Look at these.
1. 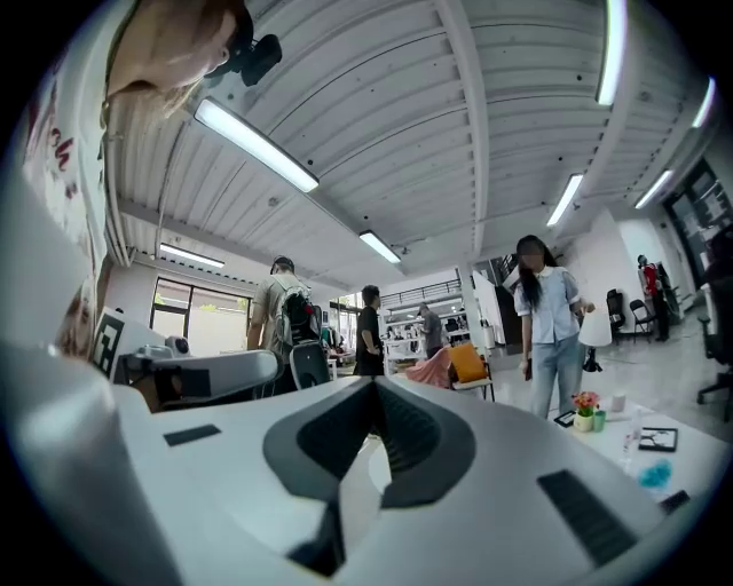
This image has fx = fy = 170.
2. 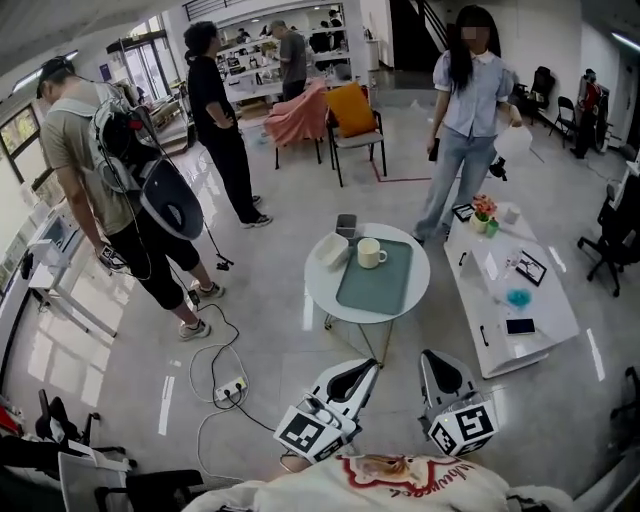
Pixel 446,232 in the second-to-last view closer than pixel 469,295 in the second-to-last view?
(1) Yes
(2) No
(1) Yes
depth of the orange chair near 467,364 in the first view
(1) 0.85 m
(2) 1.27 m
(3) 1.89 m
(3) 1.89 m
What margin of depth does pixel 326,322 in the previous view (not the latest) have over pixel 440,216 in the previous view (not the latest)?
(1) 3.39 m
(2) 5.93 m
(1) 3.39 m
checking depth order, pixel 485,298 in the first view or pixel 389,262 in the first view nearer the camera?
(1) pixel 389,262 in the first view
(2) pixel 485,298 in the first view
(1) pixel 389,262 in the first view
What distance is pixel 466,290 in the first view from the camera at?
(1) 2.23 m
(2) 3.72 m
(2) 3.72 m
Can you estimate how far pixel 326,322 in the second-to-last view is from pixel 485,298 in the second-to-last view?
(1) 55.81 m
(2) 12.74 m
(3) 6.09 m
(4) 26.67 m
(3) 6.09 m
